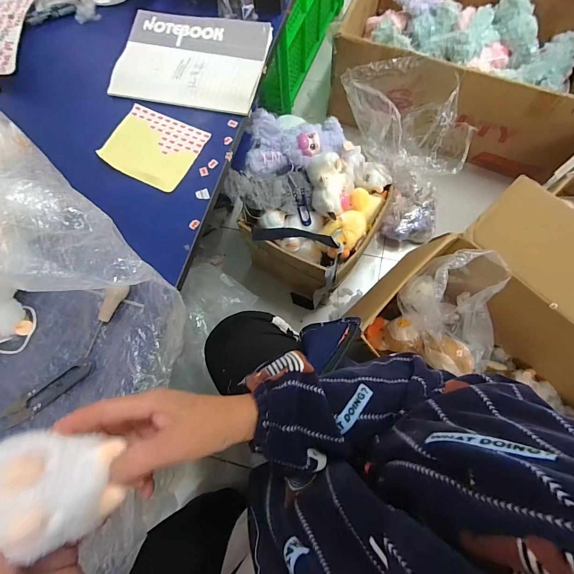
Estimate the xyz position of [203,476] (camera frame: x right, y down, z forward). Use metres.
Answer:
(-0.201, 0.453, 0.812)

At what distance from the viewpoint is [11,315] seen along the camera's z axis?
13.52 inches

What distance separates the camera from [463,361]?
0.667 meters

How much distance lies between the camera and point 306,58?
1.057m

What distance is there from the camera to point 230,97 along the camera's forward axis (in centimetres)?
43.5

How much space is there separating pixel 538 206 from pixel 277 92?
2.563 ft

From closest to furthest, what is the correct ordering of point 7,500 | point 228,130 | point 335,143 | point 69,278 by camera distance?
point 7,500
point 69,278
point 228,130
point 335,143

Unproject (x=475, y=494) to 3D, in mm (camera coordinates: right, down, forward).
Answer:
(100, 111, 183)

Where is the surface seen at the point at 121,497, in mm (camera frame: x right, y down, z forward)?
(-112, 141, 227)

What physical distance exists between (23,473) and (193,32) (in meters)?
0.542

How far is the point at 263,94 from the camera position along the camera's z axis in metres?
1.036

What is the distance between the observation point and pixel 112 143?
1.410 ft

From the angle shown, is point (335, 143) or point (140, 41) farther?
point (335, 143)

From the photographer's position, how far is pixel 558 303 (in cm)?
62.0

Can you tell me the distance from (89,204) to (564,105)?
0.954 metres

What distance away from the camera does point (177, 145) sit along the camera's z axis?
42.8 centimetres

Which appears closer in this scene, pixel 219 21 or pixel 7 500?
pixel 7 500

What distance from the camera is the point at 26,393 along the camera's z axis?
336 millimetres

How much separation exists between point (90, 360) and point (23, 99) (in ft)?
1.273

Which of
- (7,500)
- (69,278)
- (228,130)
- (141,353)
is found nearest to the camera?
(7,500)

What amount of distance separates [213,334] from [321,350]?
16.5 centimetres

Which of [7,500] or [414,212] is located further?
[414,212]

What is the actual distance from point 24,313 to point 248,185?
45.2 centimetres
